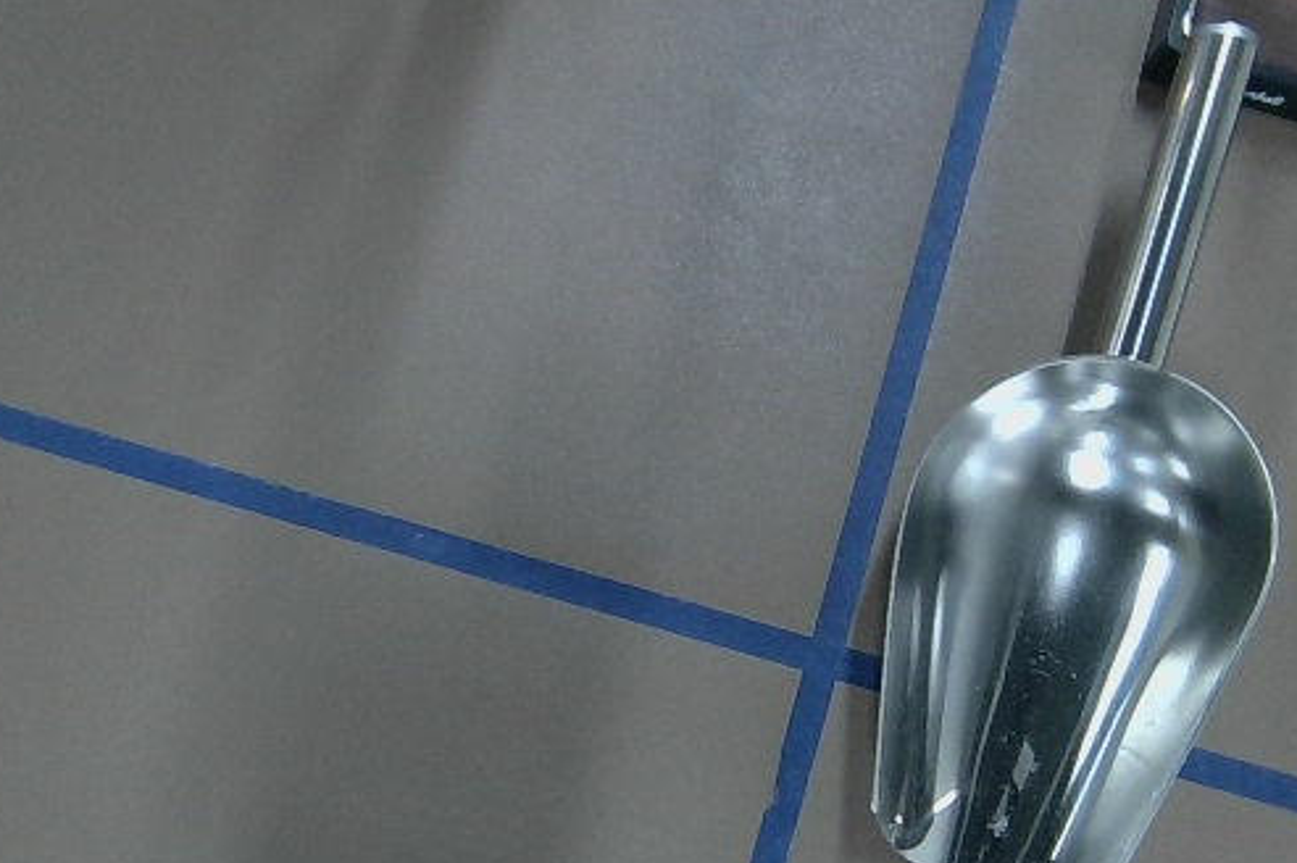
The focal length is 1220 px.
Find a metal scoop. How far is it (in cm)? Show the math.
Position in the image: (1087, 540)
Endpoints: (984, 398), (1274, 543)
Size in pixels = √((1274 − 984)² + (543 − 398)²) = 324 px
Actual size ≈ 8.2 cm
Distance from the camera = focal length × actual size / size in pixels = 1220 × 8.2 / 324 = 30.9 cm
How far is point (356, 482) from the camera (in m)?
0.36
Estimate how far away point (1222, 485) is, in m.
0.31
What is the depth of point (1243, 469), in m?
0.31
